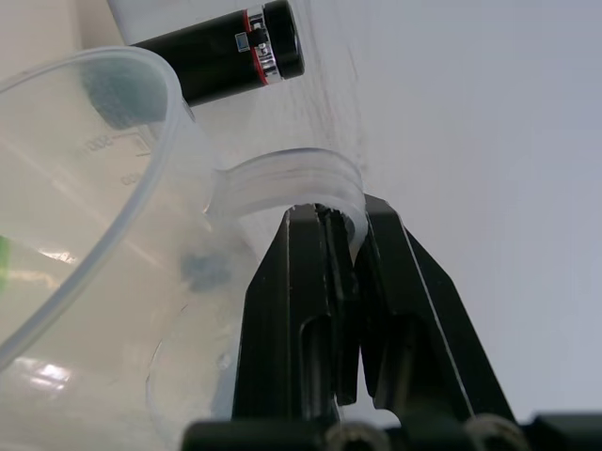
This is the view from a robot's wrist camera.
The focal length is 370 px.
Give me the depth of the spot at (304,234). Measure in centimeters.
Close to 6.9 cm.
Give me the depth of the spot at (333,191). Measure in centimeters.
Close to 7.3 cm.
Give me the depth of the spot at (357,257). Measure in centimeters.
Close to 7.2 cm.
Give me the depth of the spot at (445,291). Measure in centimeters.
Close to 6.2 cm.
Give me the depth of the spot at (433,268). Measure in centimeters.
Close to 6.5 cm.
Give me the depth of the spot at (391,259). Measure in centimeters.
Close to 6.6 cm.
